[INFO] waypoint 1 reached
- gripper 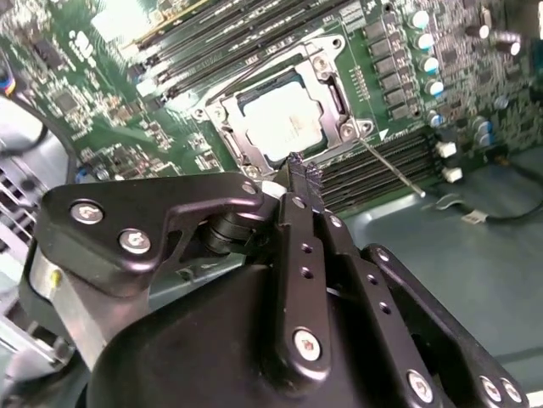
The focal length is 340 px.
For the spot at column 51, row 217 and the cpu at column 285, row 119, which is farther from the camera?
the cpu at column 285, row 119
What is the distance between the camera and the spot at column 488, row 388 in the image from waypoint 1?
75mm
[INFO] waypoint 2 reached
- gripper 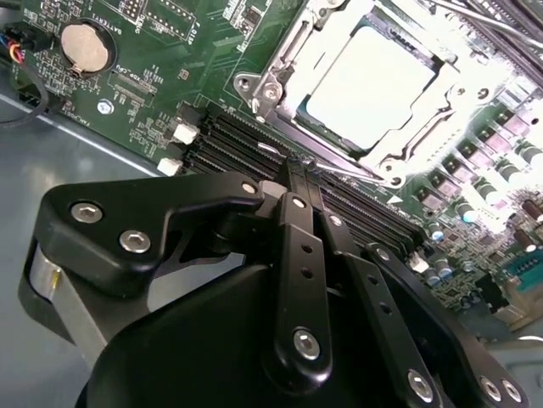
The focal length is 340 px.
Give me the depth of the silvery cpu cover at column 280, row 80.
149mm
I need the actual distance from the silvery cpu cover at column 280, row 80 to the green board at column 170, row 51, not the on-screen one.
51mm
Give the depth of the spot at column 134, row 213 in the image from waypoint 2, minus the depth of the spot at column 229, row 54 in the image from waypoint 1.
-118mm
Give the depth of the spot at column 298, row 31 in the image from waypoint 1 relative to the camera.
190mm
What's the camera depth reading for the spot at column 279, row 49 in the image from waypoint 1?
195mm
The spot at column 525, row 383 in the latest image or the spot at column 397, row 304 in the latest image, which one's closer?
the spot at column 397, row 304 in the latest image
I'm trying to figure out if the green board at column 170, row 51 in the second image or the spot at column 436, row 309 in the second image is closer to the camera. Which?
the spot at column 436, row 309 in the second image
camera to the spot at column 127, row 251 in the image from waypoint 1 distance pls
68mm
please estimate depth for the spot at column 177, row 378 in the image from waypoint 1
54mm
